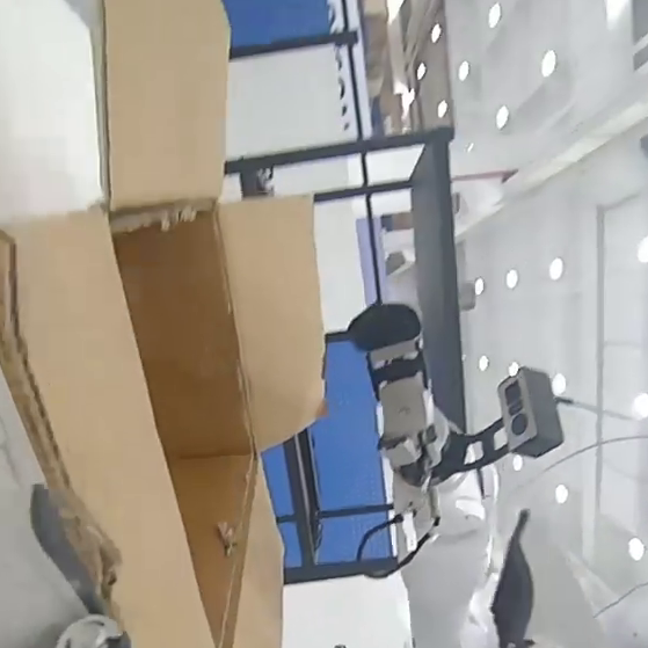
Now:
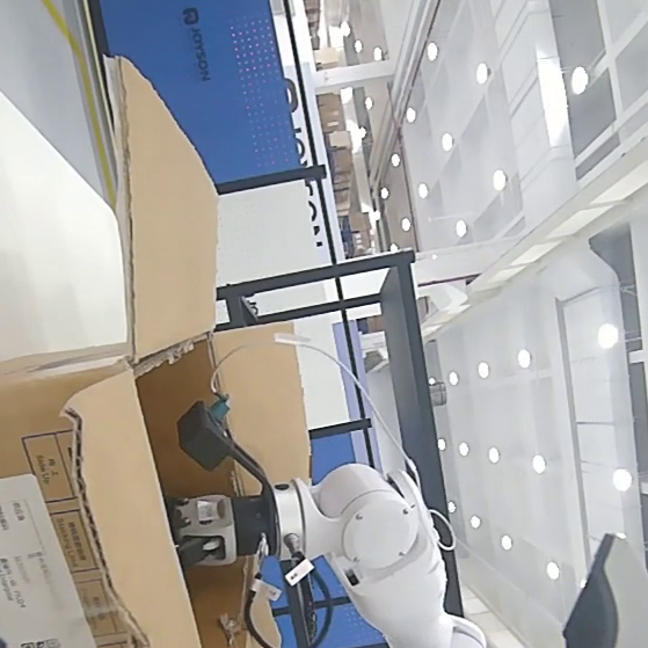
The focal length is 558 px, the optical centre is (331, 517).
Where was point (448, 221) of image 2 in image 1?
[488, 108]
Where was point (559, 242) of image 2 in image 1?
[607, 140]
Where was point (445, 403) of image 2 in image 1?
[472, 310]
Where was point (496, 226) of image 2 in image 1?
[541, 117]
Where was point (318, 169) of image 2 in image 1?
[349, 36]
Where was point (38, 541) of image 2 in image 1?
[2, 430]
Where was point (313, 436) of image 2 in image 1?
[329, 339]
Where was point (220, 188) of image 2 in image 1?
[239, 54]
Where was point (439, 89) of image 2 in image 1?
out of view
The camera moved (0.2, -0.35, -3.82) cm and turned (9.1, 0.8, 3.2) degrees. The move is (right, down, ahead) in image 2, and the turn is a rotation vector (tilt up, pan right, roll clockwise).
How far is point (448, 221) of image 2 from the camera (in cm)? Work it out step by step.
Match in image 1: (488, 108)
Lens distortion: too large to triangulate
Estimated depth ≈ 651.3 cm
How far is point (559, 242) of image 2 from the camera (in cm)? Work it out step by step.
Match in image 1: (607, 140)
Lens distortion: too large to triangulate
Estimated depth ≈ 544.5 cm
